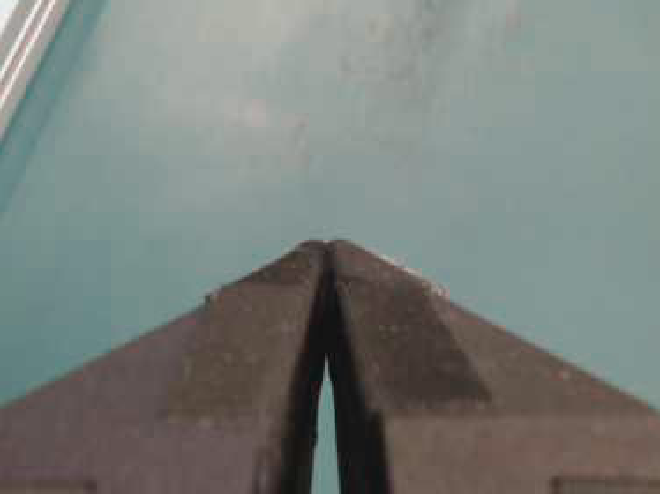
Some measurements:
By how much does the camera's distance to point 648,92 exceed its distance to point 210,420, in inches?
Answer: by 8.8 inches
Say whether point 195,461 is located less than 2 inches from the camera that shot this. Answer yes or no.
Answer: No
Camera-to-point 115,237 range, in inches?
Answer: It's about 10.7 inches away.
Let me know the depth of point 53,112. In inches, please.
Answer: 11.4 inches.
